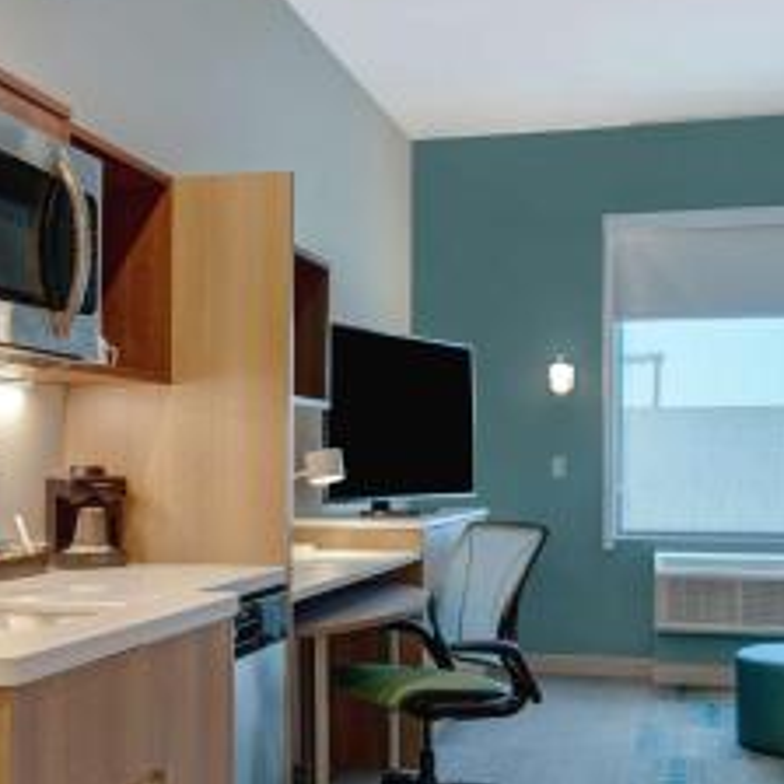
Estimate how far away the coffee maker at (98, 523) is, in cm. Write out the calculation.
Edge pixels: (87, 466), (87, 567)
True size: about 24.3 cm
Size in the image = 567 - 466 = 101 px
Focal length: about 1230 px
Distance from the camera = focal length * true size / size in the image = 1230 * 24.3 / 101 = 295.9 cm
